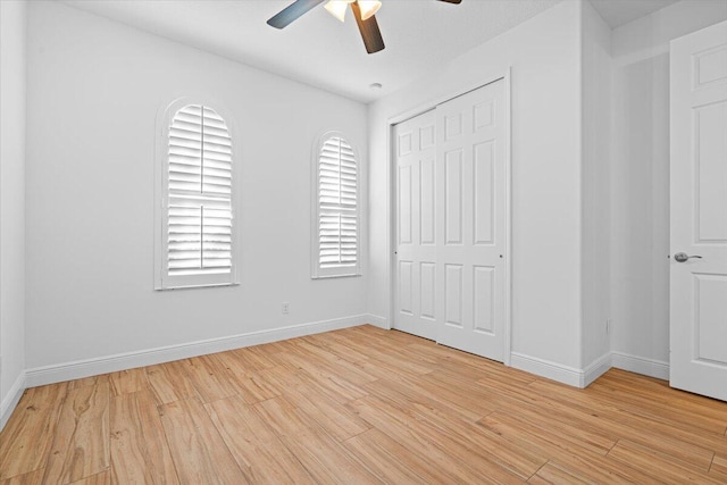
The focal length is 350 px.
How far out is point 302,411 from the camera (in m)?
2.24

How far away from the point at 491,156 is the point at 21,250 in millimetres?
3753

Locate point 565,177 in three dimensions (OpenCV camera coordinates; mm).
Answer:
(1537, -494, 2678)

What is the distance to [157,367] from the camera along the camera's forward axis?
3.02m

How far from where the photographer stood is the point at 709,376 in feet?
7.79

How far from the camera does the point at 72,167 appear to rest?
9.04ft

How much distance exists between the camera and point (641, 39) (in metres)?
2.86

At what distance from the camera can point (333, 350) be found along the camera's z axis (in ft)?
11.5

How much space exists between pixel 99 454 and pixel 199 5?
121 inches

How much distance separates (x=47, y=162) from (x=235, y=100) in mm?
1651

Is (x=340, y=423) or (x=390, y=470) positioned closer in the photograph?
(x=390, y=470)

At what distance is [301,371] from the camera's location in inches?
115

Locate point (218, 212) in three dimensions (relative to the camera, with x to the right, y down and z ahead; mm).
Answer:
(-1408, -287, 3414)

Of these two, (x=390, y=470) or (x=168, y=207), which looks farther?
(x=168, y=207)

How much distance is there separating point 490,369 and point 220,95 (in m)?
3.57

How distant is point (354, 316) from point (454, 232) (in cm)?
177

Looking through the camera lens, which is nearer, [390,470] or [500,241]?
[390,470]

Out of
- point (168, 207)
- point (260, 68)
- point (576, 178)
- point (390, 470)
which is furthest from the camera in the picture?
point (260, 68)

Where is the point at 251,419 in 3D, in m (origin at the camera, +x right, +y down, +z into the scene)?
(-0.68, 1.08, 2.14)

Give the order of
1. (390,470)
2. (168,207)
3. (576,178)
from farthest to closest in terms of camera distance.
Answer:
(168,207), (576,178), (390,470)

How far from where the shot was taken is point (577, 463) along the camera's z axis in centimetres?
169

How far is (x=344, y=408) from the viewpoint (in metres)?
2.29

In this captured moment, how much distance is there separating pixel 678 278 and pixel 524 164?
4.46 ft
